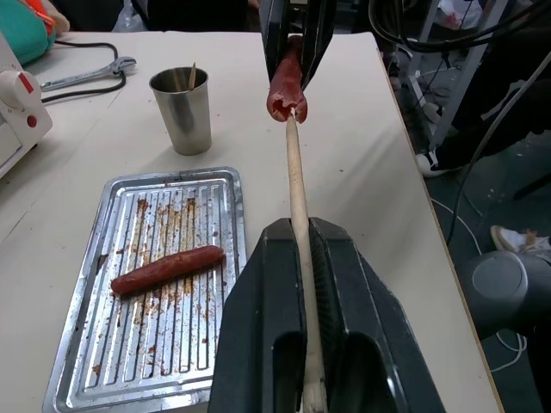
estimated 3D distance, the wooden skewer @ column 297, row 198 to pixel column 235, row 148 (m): 0.316
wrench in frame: Yes
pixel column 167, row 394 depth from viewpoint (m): 0.211
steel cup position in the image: column 182, row 108
